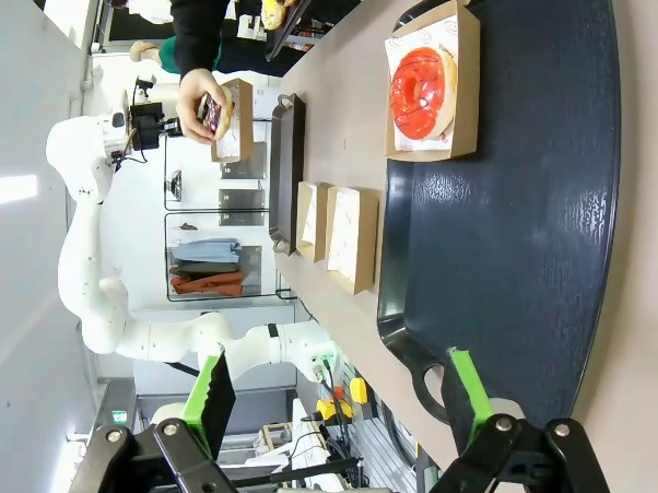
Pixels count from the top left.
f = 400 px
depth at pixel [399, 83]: 37.6 cm
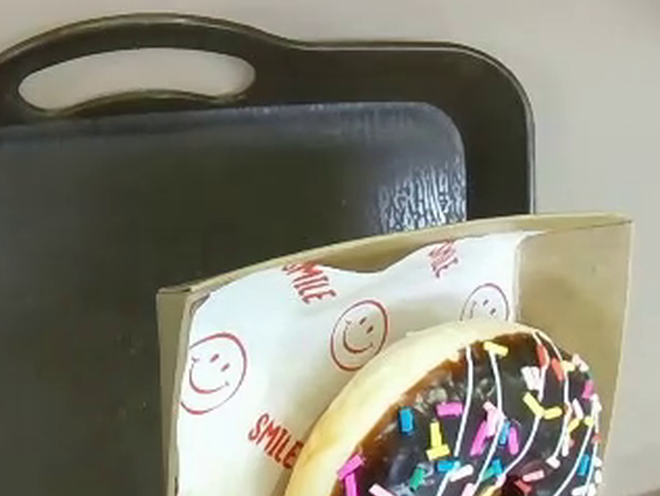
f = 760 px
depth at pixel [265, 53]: 25.7 cm
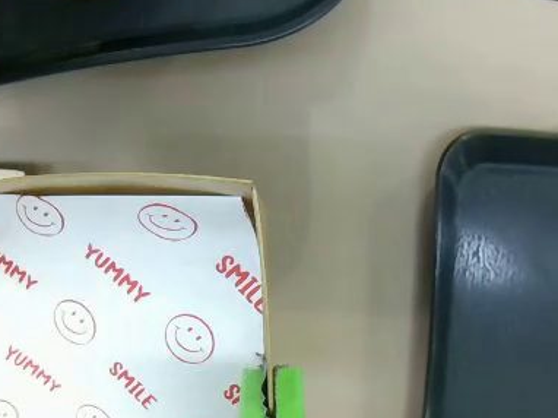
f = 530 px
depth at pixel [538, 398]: 32.8 cm
